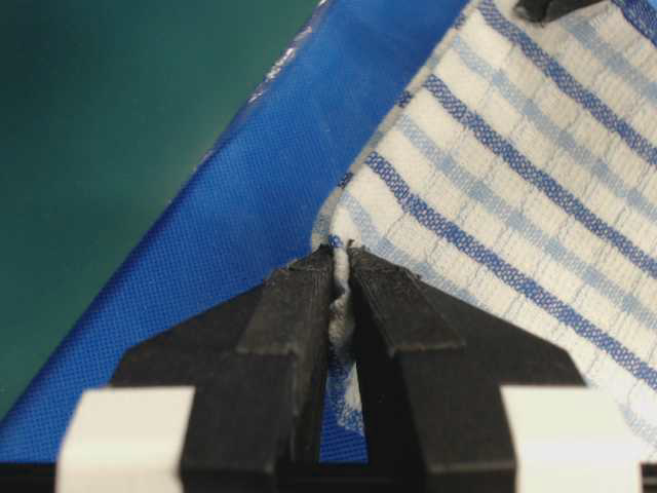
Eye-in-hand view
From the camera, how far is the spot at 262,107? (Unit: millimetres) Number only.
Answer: 221
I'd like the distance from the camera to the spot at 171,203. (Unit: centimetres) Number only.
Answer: 21.1
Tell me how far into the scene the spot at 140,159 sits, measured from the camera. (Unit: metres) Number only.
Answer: 0.203
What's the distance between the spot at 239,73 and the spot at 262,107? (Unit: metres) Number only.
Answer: 0.013
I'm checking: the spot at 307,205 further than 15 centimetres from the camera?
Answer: Yes.
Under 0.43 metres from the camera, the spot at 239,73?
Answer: Yes.
